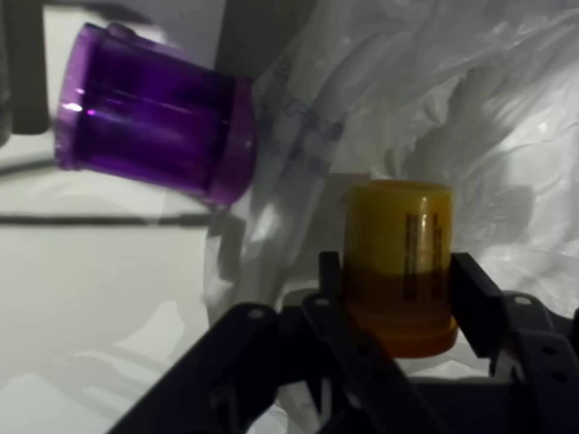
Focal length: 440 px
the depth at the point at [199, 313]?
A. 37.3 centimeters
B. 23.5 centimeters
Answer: B
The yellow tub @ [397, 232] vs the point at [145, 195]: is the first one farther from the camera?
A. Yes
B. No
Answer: B
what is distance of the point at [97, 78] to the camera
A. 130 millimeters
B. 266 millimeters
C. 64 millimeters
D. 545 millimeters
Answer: A
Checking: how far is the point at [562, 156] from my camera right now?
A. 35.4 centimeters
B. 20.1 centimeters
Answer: B
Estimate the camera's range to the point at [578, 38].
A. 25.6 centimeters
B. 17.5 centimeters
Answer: B
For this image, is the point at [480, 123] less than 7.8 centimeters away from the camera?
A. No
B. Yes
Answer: A
